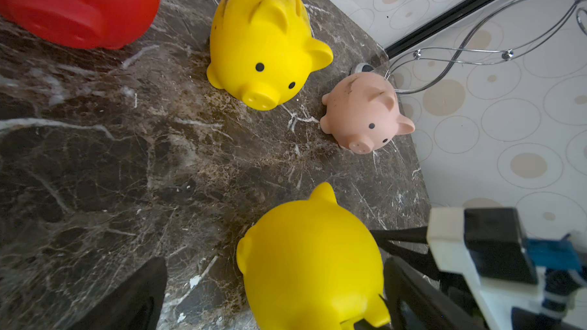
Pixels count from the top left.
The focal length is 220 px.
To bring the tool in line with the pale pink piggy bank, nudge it right.
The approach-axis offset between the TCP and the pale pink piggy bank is 214 millimeters.
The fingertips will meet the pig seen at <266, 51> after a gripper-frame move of 6 millimeters left, 72 millimeters up and 129 millimeters forward.
